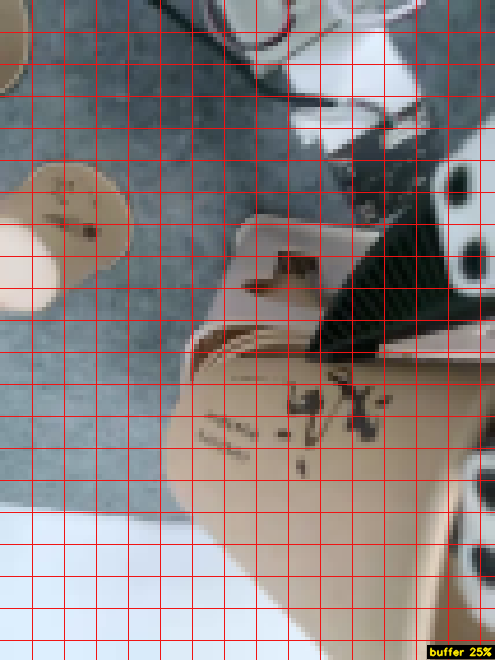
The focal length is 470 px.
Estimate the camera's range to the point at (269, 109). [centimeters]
28.8 centimeters
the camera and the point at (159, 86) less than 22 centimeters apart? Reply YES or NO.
NO
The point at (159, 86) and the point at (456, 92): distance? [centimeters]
17.4 centimeters
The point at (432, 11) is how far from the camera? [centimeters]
25.5 centimeters
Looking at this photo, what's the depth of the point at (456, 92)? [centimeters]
27.0 centimeters
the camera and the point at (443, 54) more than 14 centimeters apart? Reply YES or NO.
YES
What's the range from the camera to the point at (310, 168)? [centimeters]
30.1 centimeters
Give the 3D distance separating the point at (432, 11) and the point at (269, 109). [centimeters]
10.2 centimeters
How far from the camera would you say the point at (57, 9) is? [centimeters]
27.0 centimeters
